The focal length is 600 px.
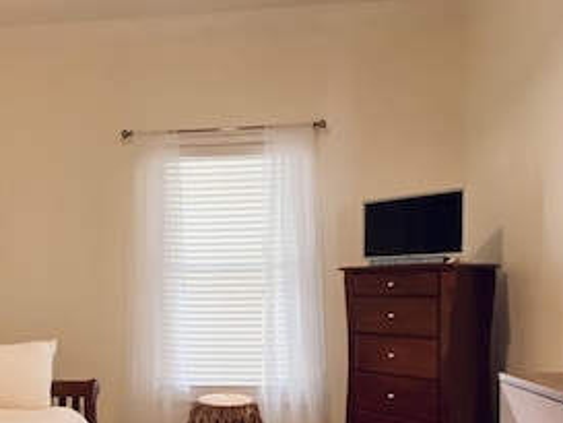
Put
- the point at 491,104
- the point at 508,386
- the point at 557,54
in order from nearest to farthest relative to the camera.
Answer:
1. the point at 508,386
2. the point at 557,54
3. the point at 491,104

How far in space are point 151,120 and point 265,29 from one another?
0.84 m

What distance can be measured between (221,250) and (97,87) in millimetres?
1245

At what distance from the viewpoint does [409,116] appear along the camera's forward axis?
146 inches

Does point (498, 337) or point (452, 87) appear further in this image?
point (452, 87)

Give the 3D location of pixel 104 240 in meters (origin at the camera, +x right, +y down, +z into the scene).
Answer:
(-1.09, 0.18, 3.54)

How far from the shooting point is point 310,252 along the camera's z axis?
348 cm

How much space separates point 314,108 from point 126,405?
81.9 inches

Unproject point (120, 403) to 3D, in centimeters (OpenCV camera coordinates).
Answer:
(-99, 118, 342)

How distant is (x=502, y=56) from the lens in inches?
126

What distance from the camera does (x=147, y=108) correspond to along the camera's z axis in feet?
12.0

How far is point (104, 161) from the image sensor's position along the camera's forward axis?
3599 millimetres

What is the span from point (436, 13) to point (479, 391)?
6.98ft

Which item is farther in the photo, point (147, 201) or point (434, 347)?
point (147, 201)

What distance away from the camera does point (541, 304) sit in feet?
8.67

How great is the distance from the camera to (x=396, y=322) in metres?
2.88

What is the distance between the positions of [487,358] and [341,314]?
0.89 meters

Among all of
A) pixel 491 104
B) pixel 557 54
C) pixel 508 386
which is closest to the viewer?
pixel 508 386

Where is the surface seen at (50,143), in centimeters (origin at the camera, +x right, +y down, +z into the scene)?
(-143, -41, 361)

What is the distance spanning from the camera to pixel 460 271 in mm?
2791

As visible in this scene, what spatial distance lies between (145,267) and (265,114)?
1.14 metres

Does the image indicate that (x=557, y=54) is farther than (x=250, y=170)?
No

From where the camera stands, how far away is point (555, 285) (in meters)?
2.54
